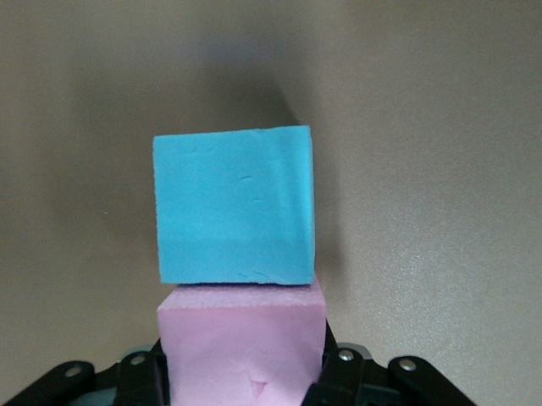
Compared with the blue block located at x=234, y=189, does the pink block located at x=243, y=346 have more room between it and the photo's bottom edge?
No.
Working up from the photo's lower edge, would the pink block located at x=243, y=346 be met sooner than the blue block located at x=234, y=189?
Yes.
